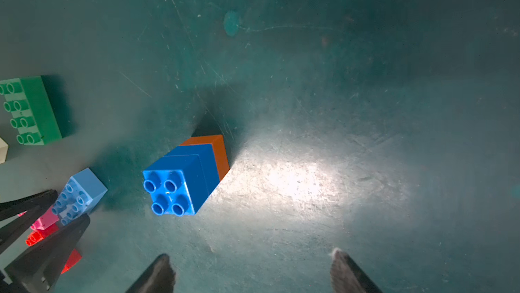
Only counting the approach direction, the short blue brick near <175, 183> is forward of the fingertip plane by 5.4 centimeters.
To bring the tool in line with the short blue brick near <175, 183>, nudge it left.
